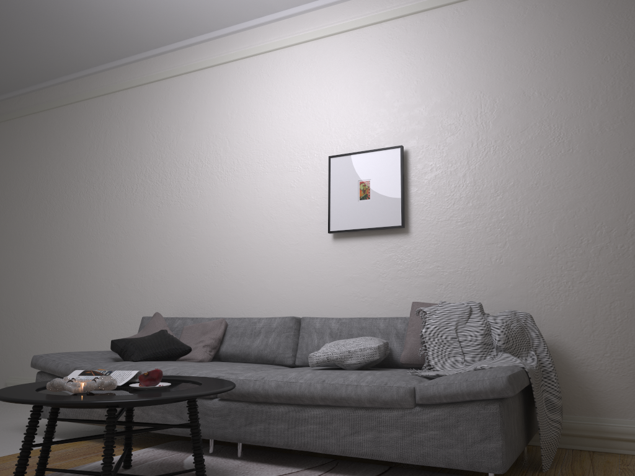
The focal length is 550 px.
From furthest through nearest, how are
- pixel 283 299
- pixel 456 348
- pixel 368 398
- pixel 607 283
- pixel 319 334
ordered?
pixel 283 299
pixel 319 334
pixel 607 283
pixel 456 348
pixel 368 398

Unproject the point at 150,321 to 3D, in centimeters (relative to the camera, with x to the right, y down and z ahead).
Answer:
(-141, 62, 411)

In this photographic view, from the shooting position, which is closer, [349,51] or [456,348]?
[456,348]

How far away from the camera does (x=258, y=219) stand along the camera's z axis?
14.2ft

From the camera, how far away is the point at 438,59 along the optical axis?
3824mm

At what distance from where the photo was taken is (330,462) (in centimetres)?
277

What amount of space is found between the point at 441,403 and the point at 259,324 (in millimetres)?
1732

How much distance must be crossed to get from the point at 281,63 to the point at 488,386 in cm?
317

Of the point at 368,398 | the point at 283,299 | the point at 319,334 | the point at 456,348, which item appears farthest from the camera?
the point at 283,299

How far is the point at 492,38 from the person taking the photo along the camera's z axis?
3.67m

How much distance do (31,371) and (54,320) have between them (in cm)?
56

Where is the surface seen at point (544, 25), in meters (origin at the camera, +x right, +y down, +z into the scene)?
(1.31, -1.37, 3.52)

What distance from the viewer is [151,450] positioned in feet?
9.87

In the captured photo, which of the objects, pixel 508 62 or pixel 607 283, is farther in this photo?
pixel 508 62

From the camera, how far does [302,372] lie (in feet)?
9.39

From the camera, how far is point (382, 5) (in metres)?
4.09

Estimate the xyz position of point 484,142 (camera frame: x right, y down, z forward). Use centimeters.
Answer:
(95, -63, 360)

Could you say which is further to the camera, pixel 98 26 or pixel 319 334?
pixel 98 26

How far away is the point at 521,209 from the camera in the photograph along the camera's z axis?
11.3 feet

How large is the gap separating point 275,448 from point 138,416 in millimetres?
791

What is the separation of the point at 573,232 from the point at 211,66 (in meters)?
3.25

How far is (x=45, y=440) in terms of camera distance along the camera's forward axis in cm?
237

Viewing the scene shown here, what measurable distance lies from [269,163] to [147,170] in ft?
4.34
